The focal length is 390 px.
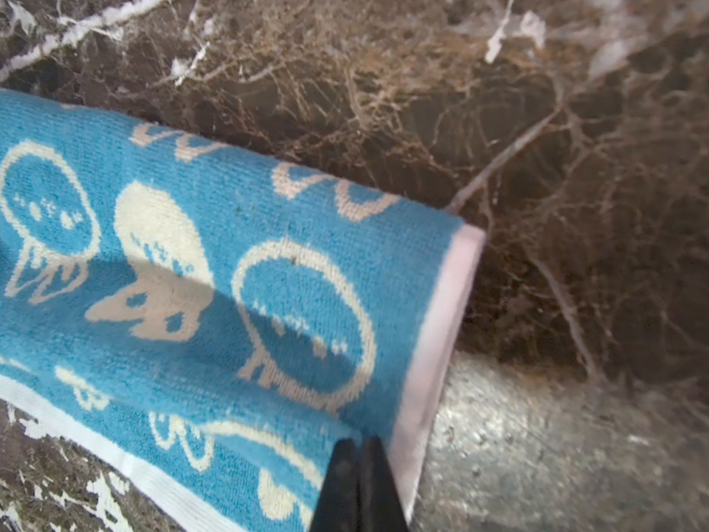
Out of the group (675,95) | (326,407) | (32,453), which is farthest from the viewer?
(32,453)

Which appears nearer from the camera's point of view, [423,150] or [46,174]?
[423,150]

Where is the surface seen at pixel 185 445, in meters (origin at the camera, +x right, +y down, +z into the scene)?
(-0.066, 0.065, 0.157)

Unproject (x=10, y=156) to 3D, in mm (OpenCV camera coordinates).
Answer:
(-137, -42, 154)

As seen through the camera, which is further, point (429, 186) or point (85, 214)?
point (85, 214)

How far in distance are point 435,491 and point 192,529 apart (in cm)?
10.9

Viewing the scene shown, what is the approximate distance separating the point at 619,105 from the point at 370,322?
0.258 ft

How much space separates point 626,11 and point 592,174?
35mm

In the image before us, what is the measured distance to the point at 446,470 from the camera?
5.20 inches

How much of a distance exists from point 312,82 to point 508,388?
10.6 centimetres

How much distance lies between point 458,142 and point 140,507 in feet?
0.745

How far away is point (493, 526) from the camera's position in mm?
130

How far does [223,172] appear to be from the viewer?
0.116 meters

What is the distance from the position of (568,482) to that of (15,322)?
21.4 cm

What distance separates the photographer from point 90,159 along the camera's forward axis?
13.8 cm

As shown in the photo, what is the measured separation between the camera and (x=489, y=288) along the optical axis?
0.372 ft

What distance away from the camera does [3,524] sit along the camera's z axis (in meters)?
0.284

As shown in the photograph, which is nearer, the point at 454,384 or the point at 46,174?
the point at 454,384

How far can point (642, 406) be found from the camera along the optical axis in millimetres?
104

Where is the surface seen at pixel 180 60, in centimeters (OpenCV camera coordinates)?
(-6.4, -7.1, 14.0)

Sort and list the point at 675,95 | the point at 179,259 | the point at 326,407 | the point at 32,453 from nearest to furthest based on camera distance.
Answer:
the point at 675,95, the point at 326,407, the point at 179,259, the point at 32,453

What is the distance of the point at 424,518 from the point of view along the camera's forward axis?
14.0cm

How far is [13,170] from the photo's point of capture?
0.156 m
